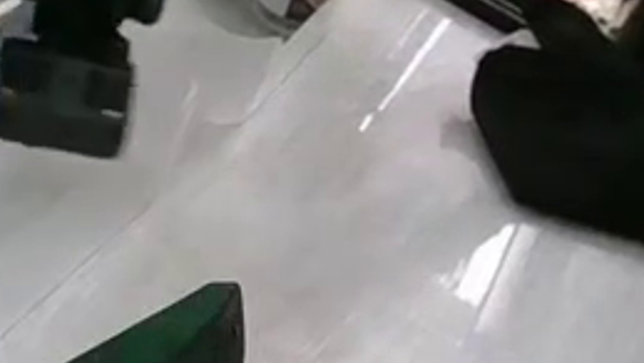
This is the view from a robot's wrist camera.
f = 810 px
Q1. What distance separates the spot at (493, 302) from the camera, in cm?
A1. Maybe 49.4 centimetres.

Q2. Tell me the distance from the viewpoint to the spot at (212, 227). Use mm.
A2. I'd estimate 478 millimetres.

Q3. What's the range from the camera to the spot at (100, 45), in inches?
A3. It's roughly 13.5 inches from the lens.

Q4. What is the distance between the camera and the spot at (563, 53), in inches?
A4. The spot at (563, 53) sits about 23.1 inches away.

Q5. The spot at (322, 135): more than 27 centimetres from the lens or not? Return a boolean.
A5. True

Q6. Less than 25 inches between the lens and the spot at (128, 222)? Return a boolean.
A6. True

